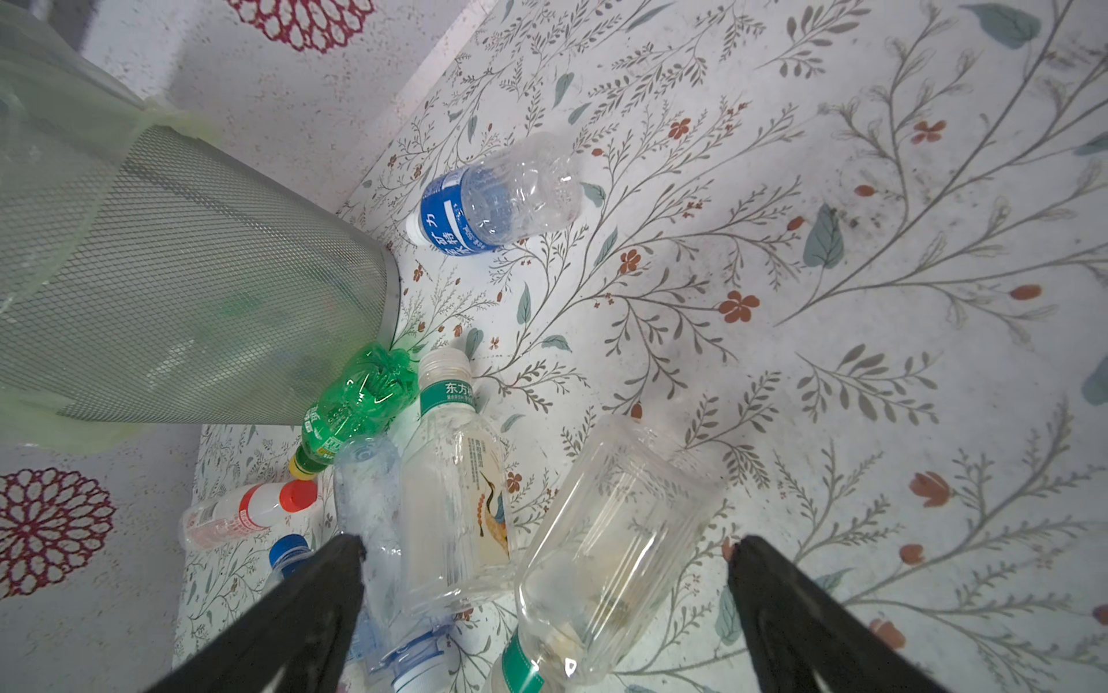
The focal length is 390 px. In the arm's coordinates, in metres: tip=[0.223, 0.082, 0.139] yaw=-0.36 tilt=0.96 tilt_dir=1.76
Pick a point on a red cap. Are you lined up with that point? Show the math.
Red cap: at (298, 492)
Spot straight below the gripper: (671, 528)
Gap right in the image ≈ -0.415 m
Gap up in the image ≈ -0.002 m
Image right, in the arm's axes = (cos(yaw), sin(yaw)) = (cos(-0.36), sin(-0.36)) = (0.936, -0.352)
Image up, in the arm's axes = (-sin(yaw), cos(yaw)) = (0.352, 0.936)
Move = gap right · image right + gap up · image up = -0.415 · (0.936, -0.352) + (-0.002) · (0.352, 0.936) = (-0.389, 0.144) m
Target = tip + move = (0.223, 0.082) + (-0.389, 0.144) = (-0.166, 0.226) m
Length of the move = √((-0.389)² + 0.144²) = 0.415 m
Lined up (within 0.02 m)? 0.415 ≥ 0.02, so no
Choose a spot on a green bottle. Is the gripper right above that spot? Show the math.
Green bottle: at (363, 400)
Spot straight below the gripper: (671, 528)
Gap right in the image ≈ -0.270 m
Gap up in the image ≈ 0.074 m
Image right, in the arm's axes = (cos(yaw), sin(yaw)) = (cos(-0.36), sin(-0.36)) = (0.936, -0.352)
Image up, in the arm's axes = (-sin(yaw), cos(yaw)) = (0.352, 0.936)
Move = gap right · image right + gap up · image up = -0.270 · (0.936, -0.352) + 0.074 · (0.352, 0.936) = (-0.227, 0.164) m
Target = tip + move = (0.223, 0.082) + (-0.227, 0.164) = (-0.004, 0.246) m
Length of the move = √((-0.227)² + 0.164²) = 0.280 m
Lined up (within 0.02 m)? 0.280 ≥ 0.02, so no
